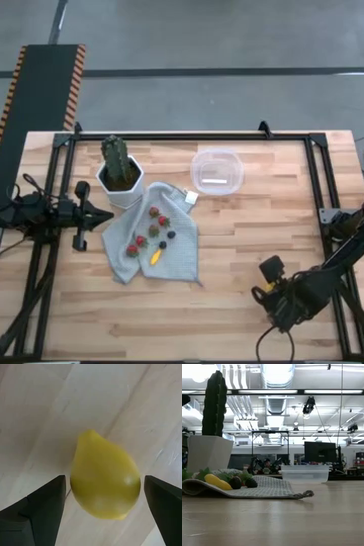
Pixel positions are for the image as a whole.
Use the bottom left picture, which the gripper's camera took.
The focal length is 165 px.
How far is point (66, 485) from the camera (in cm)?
13.1
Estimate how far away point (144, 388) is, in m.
0.121
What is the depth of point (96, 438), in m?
0.109
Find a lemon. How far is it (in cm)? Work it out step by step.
Location: (104, 476)
Endpoints: (73, 460), (137, 500)
Size in pixels = √((137 - 73)² + (500 - 460)²) = 75 px
True size ≈ 4.8 cm
Distance = focal length · true size / size in pixels = 165 · 4.8 / 75 = 10.6 cm
